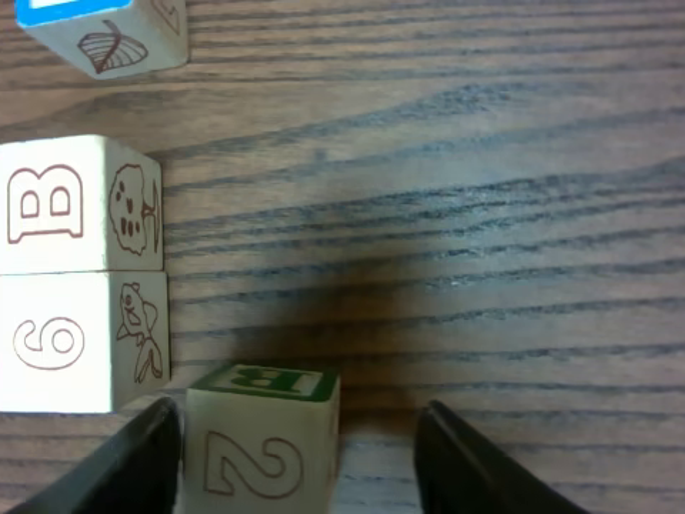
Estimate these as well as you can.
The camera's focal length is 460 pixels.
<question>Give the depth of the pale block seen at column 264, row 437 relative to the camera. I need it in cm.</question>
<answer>8.3 cm</answer>
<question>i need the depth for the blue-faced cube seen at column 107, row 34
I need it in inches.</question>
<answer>4.1 in</answer>
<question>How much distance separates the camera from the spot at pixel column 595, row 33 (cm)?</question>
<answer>11.8 cm</answer>
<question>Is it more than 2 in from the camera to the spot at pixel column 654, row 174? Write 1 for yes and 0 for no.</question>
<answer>1</answer>
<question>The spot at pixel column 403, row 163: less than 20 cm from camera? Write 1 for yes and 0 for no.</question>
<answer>1</answer>
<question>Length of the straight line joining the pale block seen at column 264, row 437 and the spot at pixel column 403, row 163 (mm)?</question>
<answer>74 mm</answer>
